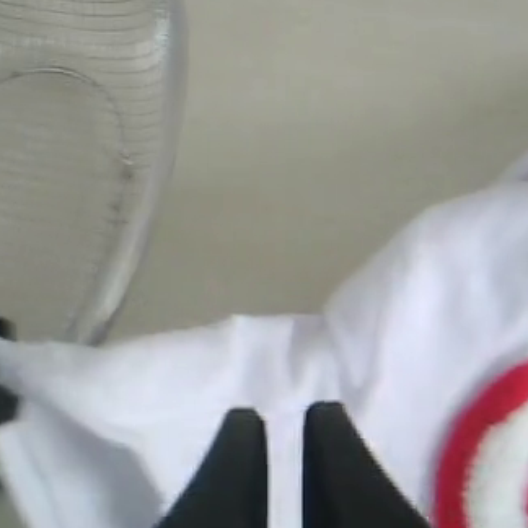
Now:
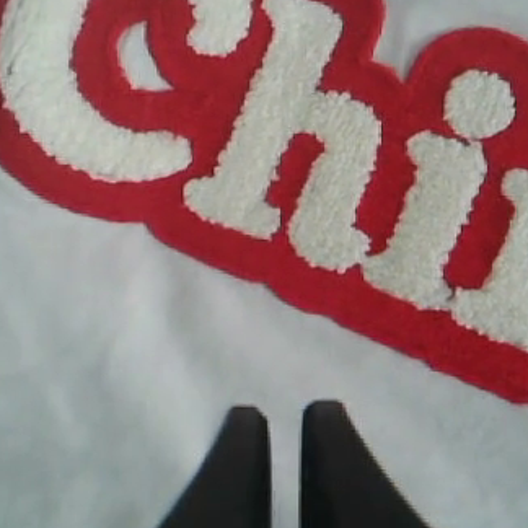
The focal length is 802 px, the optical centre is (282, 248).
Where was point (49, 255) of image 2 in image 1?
out of view
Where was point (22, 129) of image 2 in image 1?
out of view
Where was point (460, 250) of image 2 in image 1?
out of view
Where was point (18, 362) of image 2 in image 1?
out of view
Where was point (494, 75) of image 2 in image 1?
out of view
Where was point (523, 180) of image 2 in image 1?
out of view
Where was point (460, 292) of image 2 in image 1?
out of view
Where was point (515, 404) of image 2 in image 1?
out of view
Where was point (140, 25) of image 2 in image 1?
out of view
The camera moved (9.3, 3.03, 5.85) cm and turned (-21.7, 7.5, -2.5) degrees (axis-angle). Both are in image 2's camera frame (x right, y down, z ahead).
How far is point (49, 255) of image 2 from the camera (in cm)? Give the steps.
In image 1: out of view, so can't triangulate
Depth ≈ 21.4 cm
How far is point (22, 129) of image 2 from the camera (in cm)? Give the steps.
In image 1: out of view, so can't triangulate
Depth ≈ 20.9 cm
